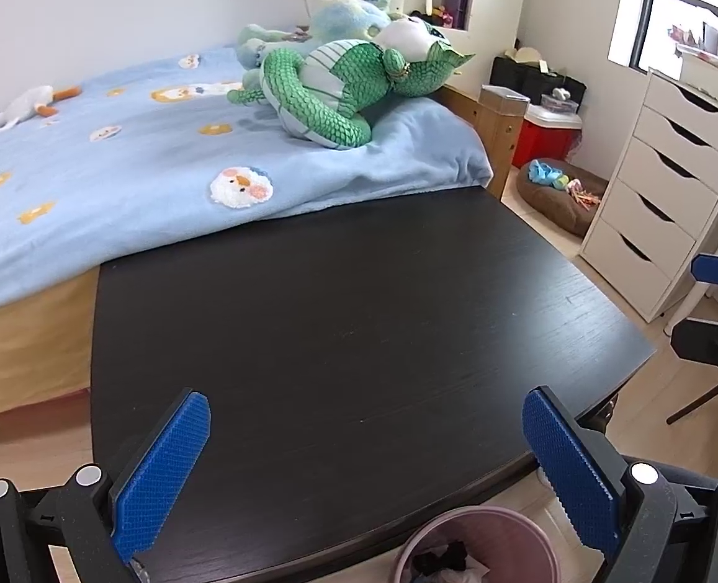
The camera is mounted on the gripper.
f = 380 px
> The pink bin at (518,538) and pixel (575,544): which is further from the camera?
pixel (575,544)
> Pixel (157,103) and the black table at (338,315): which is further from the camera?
pixel (157,103)
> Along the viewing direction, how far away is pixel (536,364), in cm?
34.4 centimetres
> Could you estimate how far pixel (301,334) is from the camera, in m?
0.357 metres
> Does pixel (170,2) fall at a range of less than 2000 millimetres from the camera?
yes
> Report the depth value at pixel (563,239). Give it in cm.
121.9 centimetres
